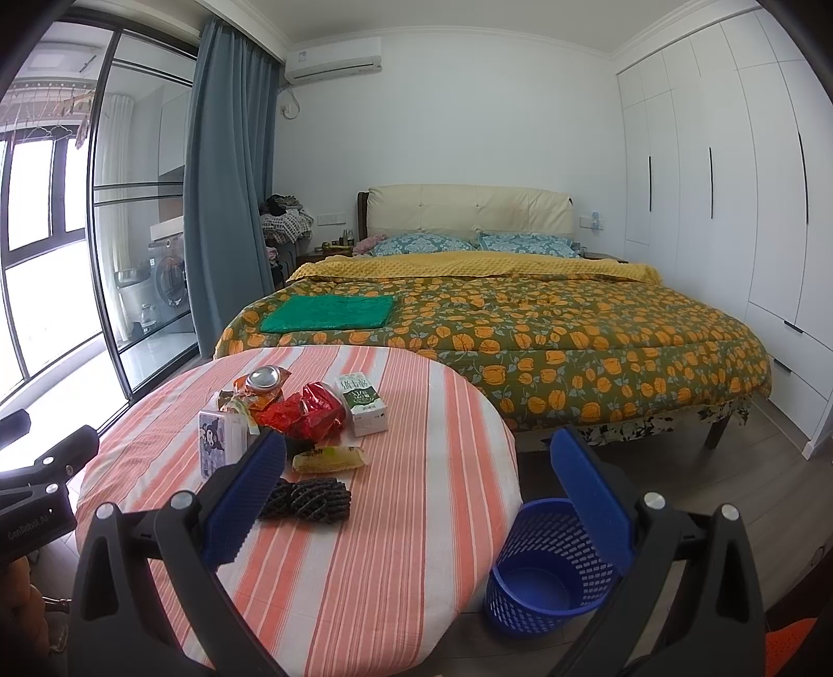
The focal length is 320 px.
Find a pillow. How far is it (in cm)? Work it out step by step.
Location: (412, 243)
Endpoints: (376, 245), (462, 240)
Apparent size = sqrt((462 - 376)^2 + (245 - 240)^2) = 86 px
True size: about 61.3 cm
Depth = focal length * true size / apparent size = 320 * 61.3 / 86 = 228.1 cm
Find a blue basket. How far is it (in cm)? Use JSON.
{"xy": [547, 577], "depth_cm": 54.3}
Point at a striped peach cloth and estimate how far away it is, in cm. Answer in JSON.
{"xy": [363, 596], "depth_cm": 20.5}
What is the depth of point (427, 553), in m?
0.25
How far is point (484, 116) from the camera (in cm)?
212.2
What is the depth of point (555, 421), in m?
0.63
